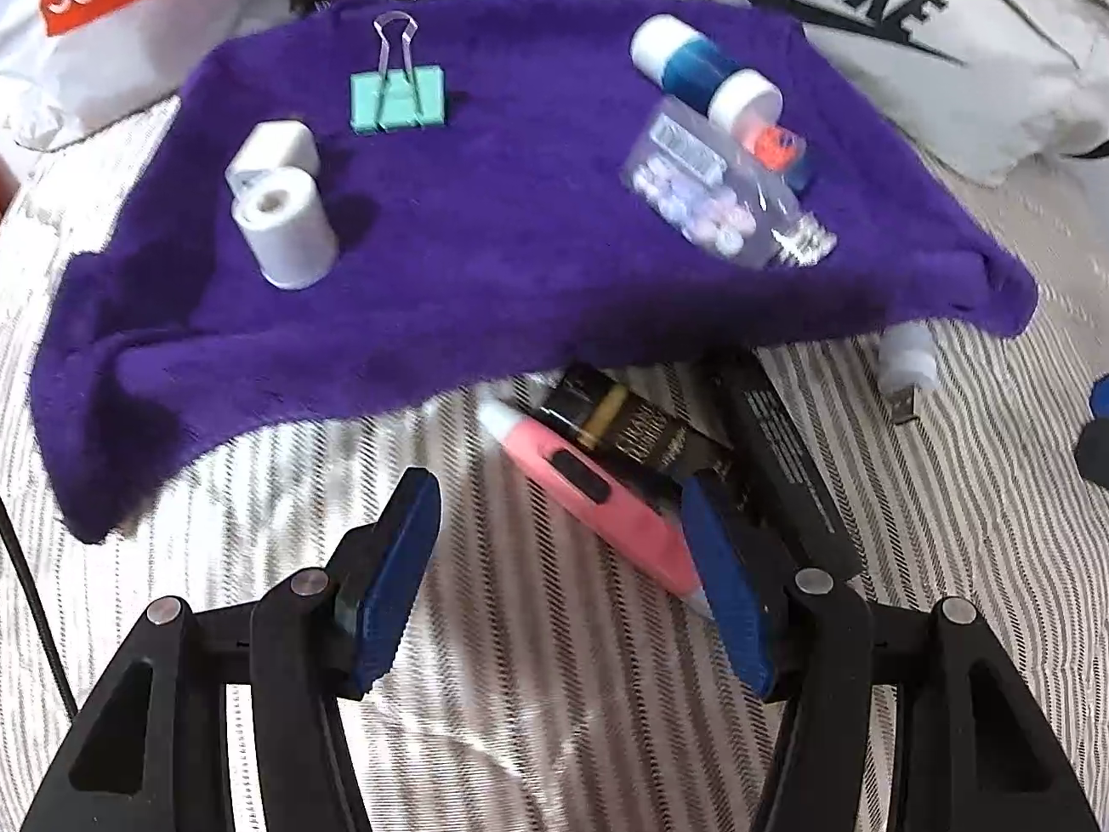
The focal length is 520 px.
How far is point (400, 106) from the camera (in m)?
0.206
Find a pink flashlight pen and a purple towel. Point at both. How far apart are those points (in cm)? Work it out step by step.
Pink flashlight pen: pixel (646, 537), depth ~ 12.4 cm
Purple towel: pixel (495, 242), depth ~ 18.1 cm
Difference across the image ~ 9.6 cm
Depth difference = 18.1 - 12.4 = 5.7 cm
Straight-line distance = sqrt(difference across the image**2 + depth difference**2) = sqrt(9.6**2 + 5.7**2) = 11.2 cm
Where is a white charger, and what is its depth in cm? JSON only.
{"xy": [273, 145], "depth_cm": 16.5}
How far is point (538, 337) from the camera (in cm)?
13.5
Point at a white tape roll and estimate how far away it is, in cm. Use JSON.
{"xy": [282, 222], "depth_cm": 14.3}
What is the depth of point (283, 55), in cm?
21.1
